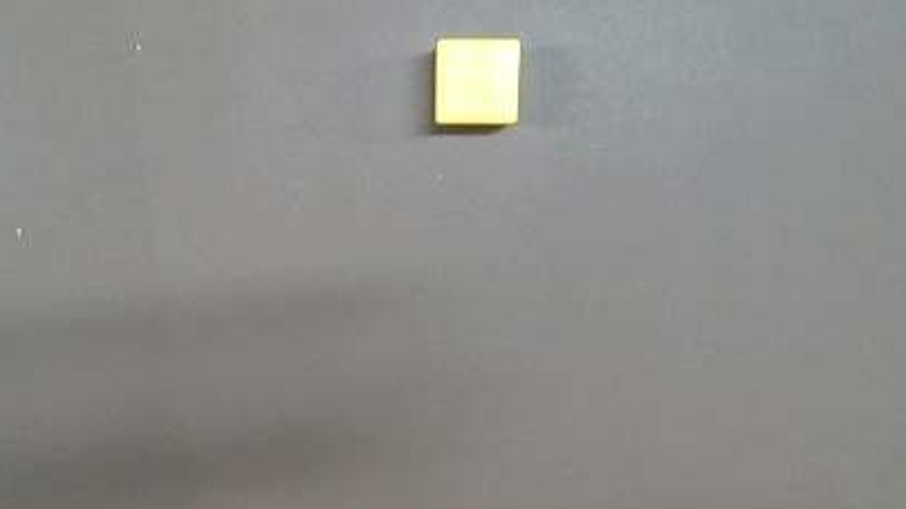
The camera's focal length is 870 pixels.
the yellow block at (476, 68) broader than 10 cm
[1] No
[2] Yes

[1]

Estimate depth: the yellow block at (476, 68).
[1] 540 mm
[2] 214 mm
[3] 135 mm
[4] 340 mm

[1]

